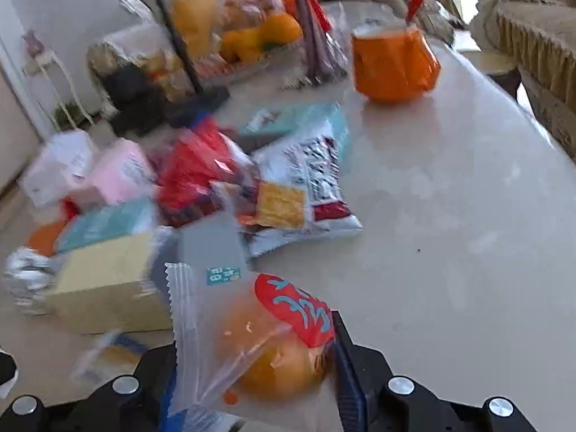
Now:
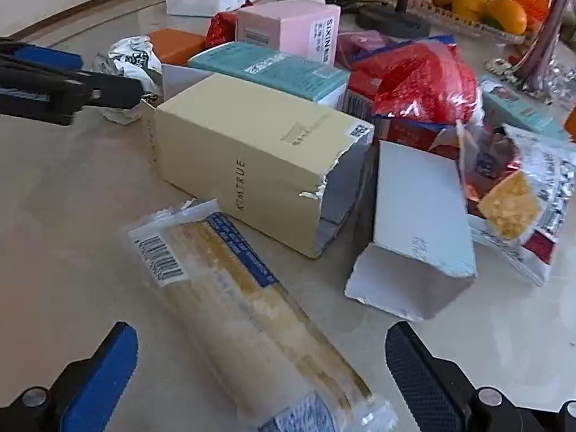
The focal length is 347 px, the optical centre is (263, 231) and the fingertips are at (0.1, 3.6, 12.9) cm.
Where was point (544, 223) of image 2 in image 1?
[314, 197]
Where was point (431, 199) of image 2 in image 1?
[214, 246]
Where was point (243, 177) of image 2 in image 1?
[113, 306]
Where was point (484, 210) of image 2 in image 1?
[266, 223]
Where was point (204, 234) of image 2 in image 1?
[109, 351]
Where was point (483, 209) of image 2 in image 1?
[264, 223]
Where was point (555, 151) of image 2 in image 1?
[294, 143]
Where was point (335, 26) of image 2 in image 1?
[138, 156]
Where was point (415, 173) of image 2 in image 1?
[202, 235]
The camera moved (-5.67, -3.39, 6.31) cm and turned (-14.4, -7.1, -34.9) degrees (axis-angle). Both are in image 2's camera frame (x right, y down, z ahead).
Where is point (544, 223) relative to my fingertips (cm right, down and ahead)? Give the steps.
In image 1: (314, 197)
Lens distortion: too large to triangulate
Estimated depth ≈ 12.1 cm
Right of the camera ≈ 12.9 cm
Down from the camera ≈ -0.4 cm
Offset = (right, down, depth) - fingertips = (12.9, -0.4, 12.1) - (0.1, 3.6, 12.9) = (12.8, -4.0, -0.8) cm
Between the fingers? no
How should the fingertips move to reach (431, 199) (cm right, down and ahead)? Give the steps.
In image 1: (214, 246)
Lens distortion: too large to triangulate
Estimated depth ≈ 12.1 cm
Right of the camera ≈ 6.4 cm
Down from the camera ≈ -1.2 cm
Offset = (right, down, depth) - fingertips = (6.4, -1.2, 12.1) - (0.1, 3.6, 12.9) = (6.3, -4.8, -0.8) cm
Between the fingers? no
